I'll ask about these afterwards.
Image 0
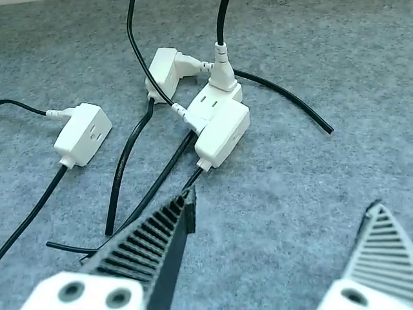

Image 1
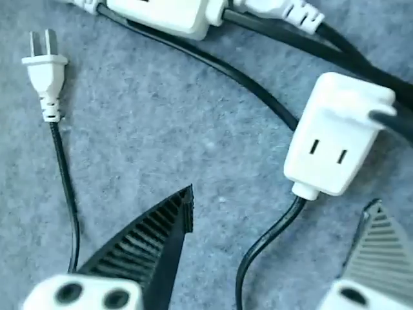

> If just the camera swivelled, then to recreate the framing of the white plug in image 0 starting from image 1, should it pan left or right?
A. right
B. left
A
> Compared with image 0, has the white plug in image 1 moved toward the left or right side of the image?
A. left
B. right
B
